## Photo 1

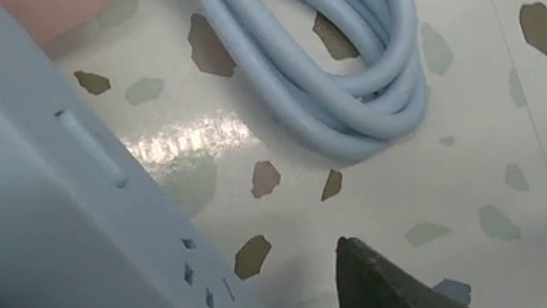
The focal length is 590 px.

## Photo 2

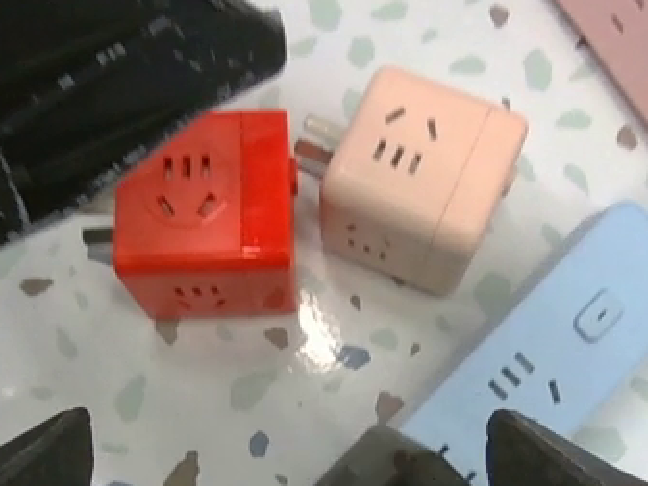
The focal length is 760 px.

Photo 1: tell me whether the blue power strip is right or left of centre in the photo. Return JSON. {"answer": "left"}
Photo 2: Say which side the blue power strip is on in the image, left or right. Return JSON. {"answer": "right"}
